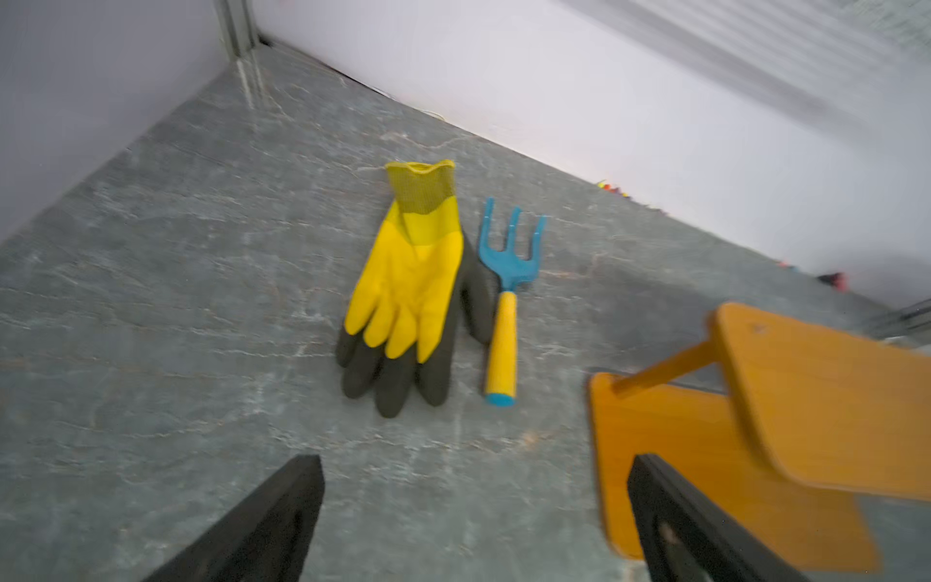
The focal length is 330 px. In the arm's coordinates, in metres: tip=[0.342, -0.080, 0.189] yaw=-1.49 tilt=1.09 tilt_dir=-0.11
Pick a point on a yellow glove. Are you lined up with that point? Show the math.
Yellow glove: pixel (422, 267)
Spot straight below the gripper: (390, 501)
Error right in the picture ~ 0.005 m
Error up in the picture ~ 0.171 m
Picture right, in the arm's axes = (cos(yaw), sin(yaw)) = (cos(-1.49), sin(-1.49)) = (0.081, -0.997)
Picture up, in the arm's axes = (-sin(yaw), cos(yaw)) = (0.997, 0.081)
Move = error right * picture right + error up * picture up = 0.005 * (0.081, -0.997) + 0.171 * (0.997, 0.081) = (0.171, 0.009) m
Target = tip + move = (0.342, -0.080) + (0.171, 0.009) = (0.513, -0.071) m
Distance to move = sqrt(0.171**2 + 0.009**2) = 0.171 m
Lined up (within 0.02 m)? 0.171 >= 0.02, so no
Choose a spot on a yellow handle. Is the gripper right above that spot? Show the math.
Yellow handle: pixel (502, 356)
Spot straight below the gripper: (390, 501)
Error right in the picture ~ 0.079 m
Error up in the picture ~ 0.099 m
Picture right, in the arm's axes = (cos(yaw), sin(yaw)) = (cos(-1.49), sin(-1.49)) = (0.081, -0.997)
Picture up, in the arm's axes = (-sin(yaw), cos(yaw)) = (0.997, 0.081)
Move = error right * picture right + error up * picture up = 0.079 * (0.081, -0.997) + 0.099 * (0.997, 0.081) = (0.105, -0.071) m
Target = tip + move = (0.342, -0.080) + (0.105, -0.071) = (0.447, -0.151) m
Distance to move = sqrt(0.105**2 + (-0.071)**2) = 0.127 m
Lined up (within 0.02 m)? 0.127 >= 0.02, so no
